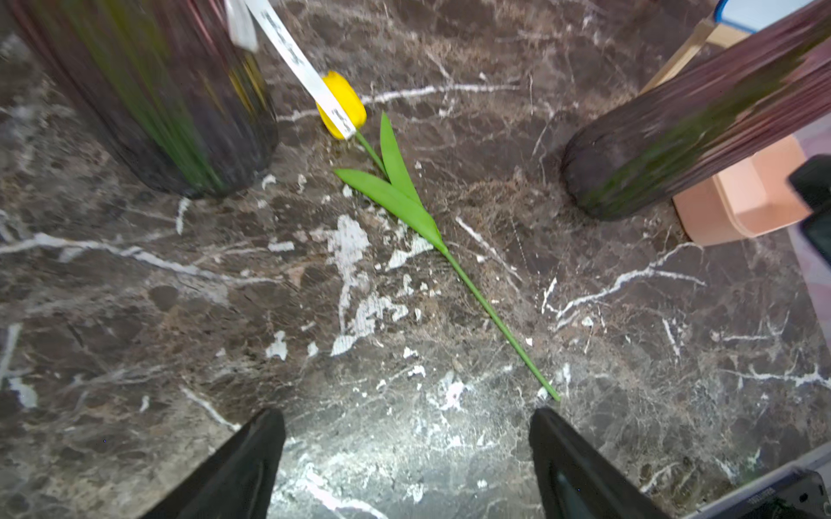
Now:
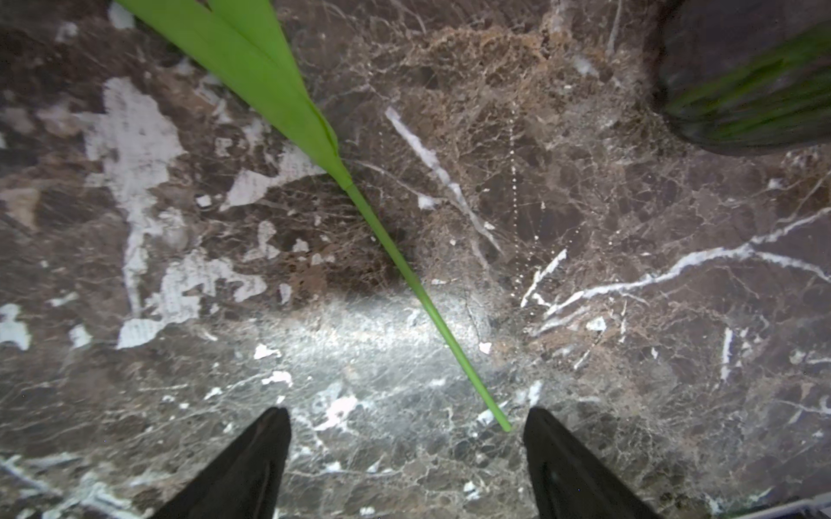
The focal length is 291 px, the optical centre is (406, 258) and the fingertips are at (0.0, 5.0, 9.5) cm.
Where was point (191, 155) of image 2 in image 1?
[373, 245]
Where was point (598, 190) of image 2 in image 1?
[561, 245]
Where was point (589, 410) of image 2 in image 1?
[605, 384]
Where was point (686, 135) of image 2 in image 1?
[592, 214]
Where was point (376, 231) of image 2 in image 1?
[460, 275]
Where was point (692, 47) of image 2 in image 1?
[579, 179]
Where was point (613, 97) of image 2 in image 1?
[553, 203]
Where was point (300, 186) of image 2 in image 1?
[421, 255]
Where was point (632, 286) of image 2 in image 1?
[598, 296]
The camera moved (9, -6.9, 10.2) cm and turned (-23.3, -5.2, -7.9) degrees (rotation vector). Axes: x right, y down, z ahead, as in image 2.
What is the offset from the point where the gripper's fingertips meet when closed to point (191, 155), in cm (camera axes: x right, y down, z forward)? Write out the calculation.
Match in image 1: (373, 245)
Lens distortion: small
Corrected for the turn = (373, 245) rotated by (23.3, 5.2, 7.9) degrees = (409, 115)
Parallax in x = 409 - 191 = 218 px
Pixels from centre = 409 - 406 = 3 px
Depth = (focal length * move right - pixels from centre * move ahead) / parallax = (291 * 9 - 3 * 10.2) / 218 = (2619 - 30.6) / 218 = 2588.4 / 218 = 11.9 cm
Right of the camera ≈ -8.8 cm
Down from the camera ≈ -4.0 cm
Offset = (right, down, depth) - fingertips = (-8.8, -4.0, 11.9) - (0.0, 5.0, 9.5) = (-8.8, -9.0, 2.4) cm
Between the fingers? no
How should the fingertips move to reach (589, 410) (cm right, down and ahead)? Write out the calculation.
Match in image 1: (605, 384)
Lens distortion: small
Corrected for the turn = (605, 384) rotated by (23.3, 5.2, 7.9) degrees = (612, 289)
Parallax in y = 289 - 410 = -121 px
Pixels from centre = 289 - 258 = 31 px
Depth = (focal length * move down - pixels from centre * move ahead) / parallax = (291 * (-6.9) - 31 * 10.2) / (-121) = (-2007.9 - 316.2) / (-121) = -2324.1 / (-121) = 19.2 cm
Right of the camera ≈ 12.1 cm
Down from the camera ≈ 9.5 cm
Offset = (right, down, depth) - fingertips = (12.1, 9.5, 19.2) - (0.0, 5.0, 9.5) = (12.1, 4.5, 9.7) cm
Between the fingers? no
